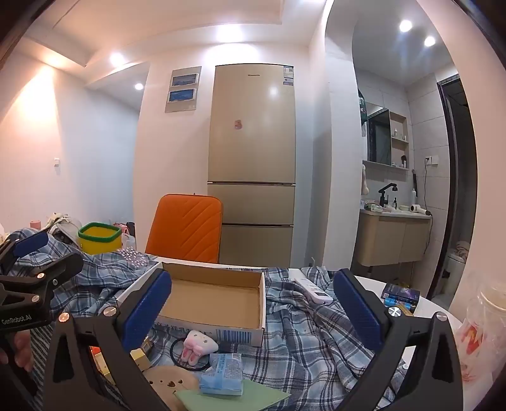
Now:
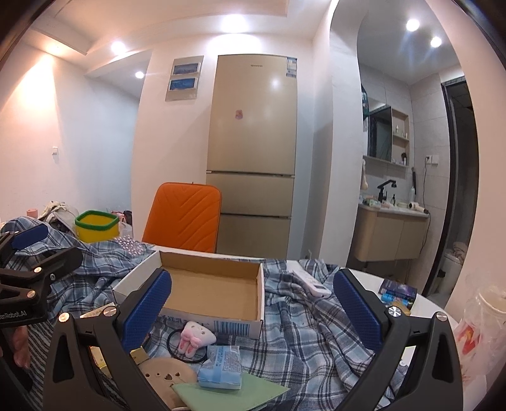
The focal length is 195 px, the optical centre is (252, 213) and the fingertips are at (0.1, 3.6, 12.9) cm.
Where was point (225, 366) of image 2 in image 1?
[226, 373]
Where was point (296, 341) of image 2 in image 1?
[298, 348]
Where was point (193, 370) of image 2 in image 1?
[195, 377]
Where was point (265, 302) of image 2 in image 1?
[267, 310]
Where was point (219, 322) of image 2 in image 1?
[221, 330]
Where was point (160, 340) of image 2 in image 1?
[164, 349]
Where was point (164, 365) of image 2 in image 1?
[167, 372]
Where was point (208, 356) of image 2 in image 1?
[211, 364]
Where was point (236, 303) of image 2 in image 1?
[237, 312]
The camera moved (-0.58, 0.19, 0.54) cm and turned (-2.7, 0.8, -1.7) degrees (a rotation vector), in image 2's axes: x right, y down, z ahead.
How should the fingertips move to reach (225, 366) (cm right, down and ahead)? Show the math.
Same point in image 1: (226, 373)
Lens distortion: too large to triangulate
Depth by eye ≈ 14.4 cm
Right of the camera ≈ -2.7 cm
Down from the camera ≈ 14.9 cm
From the fingertips = (right, down, depth) − fingertips = (-2.7, 14.9, 14.4) − (0.1, 3.6, 12.9) = (-2.8, 11.3, 1.5) cm
Between the fingers? no
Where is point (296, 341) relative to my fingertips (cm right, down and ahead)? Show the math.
Same point in image 1: (298, 348)
Lens distortion: too large to triangulate
Depth by eye ≈ 23.1 cm
Right of the camera ≈ 6.3 cm
Down from the camera ≈ 18.6 cm
From the fingertips = (right, down, depth) − fingertips = (6.3, 18.6, 23.1) − (0.1, 3.6, 12.9) = (6.2, 15.0, 10.2) cm
Between the fingers? no
